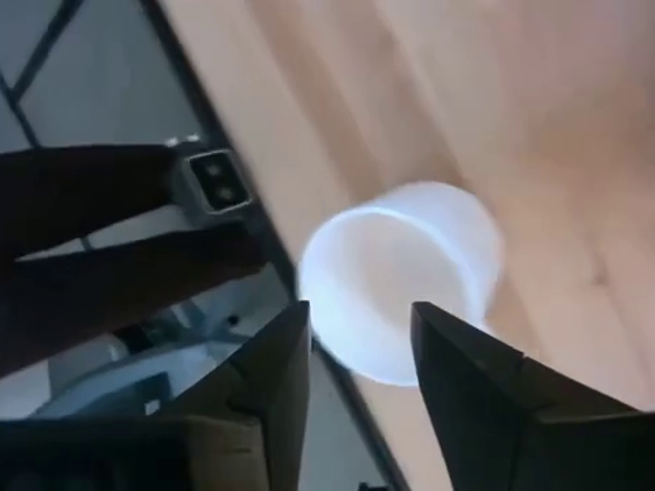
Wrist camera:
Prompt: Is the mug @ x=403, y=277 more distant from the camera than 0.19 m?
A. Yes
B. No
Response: A.

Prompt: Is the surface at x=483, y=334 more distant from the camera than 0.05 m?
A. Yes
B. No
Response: A.

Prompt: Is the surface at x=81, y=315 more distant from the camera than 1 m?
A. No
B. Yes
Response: A.

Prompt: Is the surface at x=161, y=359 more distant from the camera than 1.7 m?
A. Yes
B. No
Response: B.

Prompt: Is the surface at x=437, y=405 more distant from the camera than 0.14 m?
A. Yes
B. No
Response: B.

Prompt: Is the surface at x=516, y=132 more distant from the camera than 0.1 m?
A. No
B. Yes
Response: B.

